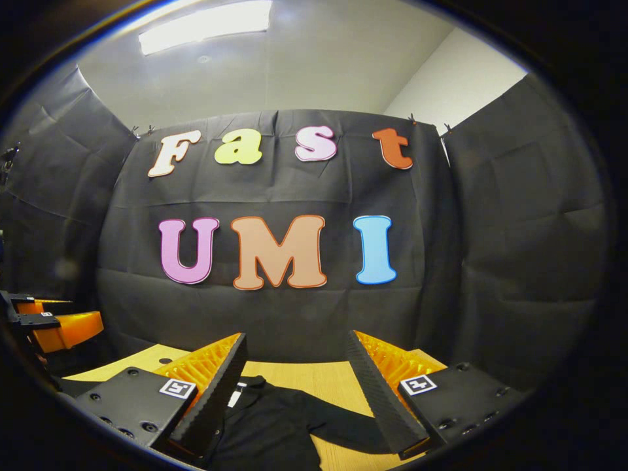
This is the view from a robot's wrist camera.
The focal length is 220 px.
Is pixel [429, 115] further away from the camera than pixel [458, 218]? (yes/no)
yes
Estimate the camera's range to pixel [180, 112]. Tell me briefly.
Its depth is about 188.3 cm.
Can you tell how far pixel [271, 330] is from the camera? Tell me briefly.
The depth is 71.7 cm.
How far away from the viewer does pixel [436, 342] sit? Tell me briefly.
Roughly 72.3 cm.
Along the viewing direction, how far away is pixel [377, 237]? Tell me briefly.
Its depth is about 81.9 cm.
